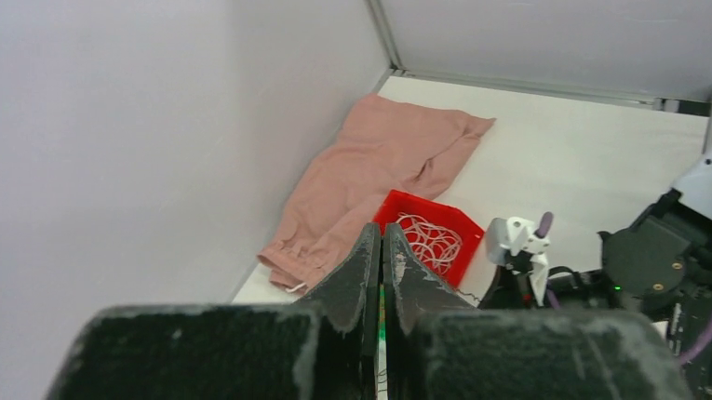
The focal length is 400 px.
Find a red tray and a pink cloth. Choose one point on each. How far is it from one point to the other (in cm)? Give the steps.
Red tray: at (446, 216), depth ≈ 70.5 cm
Pink cloth: at (402, 149), depth ≈ 88.3 cm
Offset in the image plane ≈ 14.8 cm
Depth offset = 88.3 - 70.5 = 17.8 cm
Total distance = √(offset in the image plane² + depth offset²) = √(14.8² + 17.8²) = 23.1 cm
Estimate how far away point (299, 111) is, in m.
0.882
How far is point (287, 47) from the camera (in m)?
0.816
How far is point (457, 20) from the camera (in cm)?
92.0
